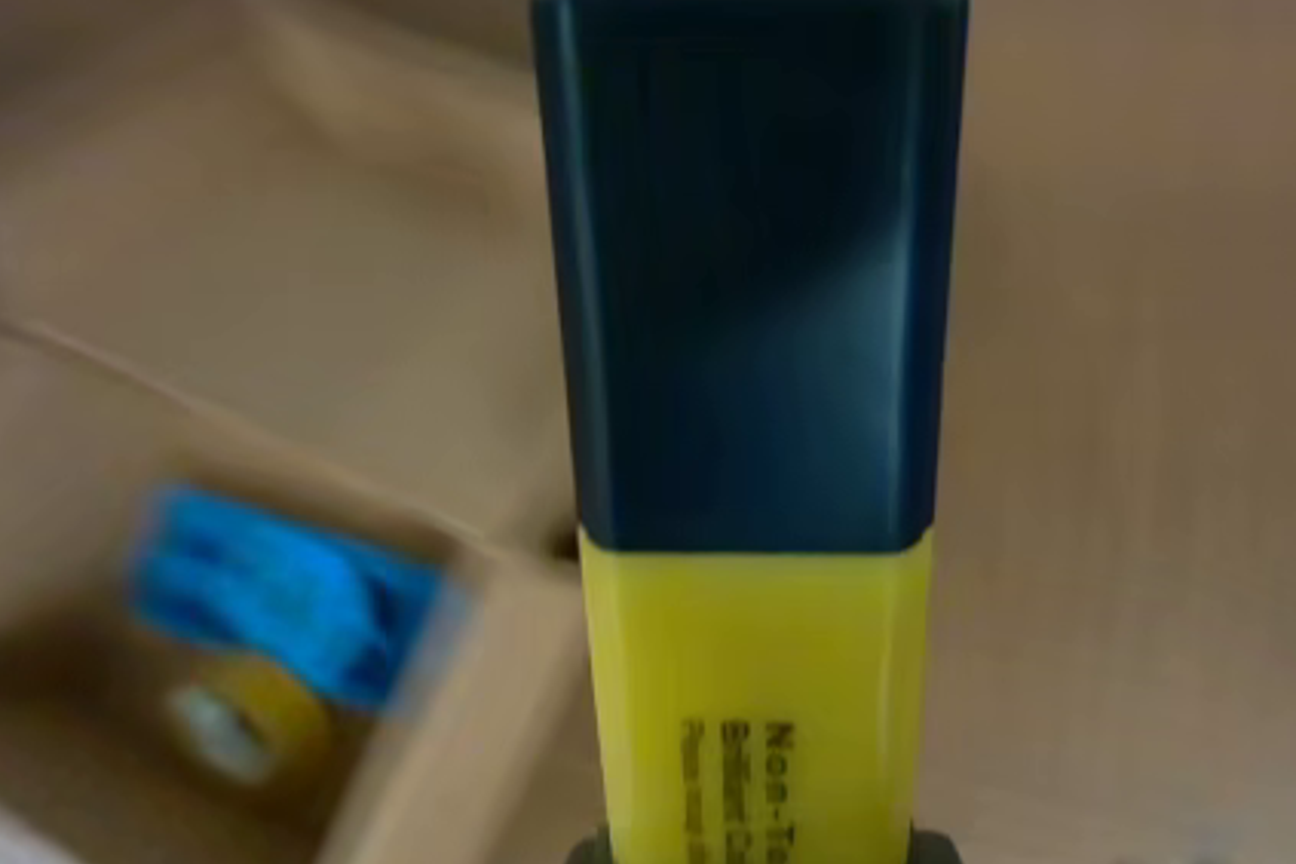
Which one is closer up, the yellow highlighter or the yellow tape roll at pixel 243,709? The yellow highlighter, by the look of it.
To pick up the yellow tape roll at pixel 243,709, how wide is it across in mm? Looks like 58 mm.
Give an estimate of the distance between the yellow highlighter at pixel 749,105 and the yellow tape roll at pixel 243,709. In mm, please. ~369 mm
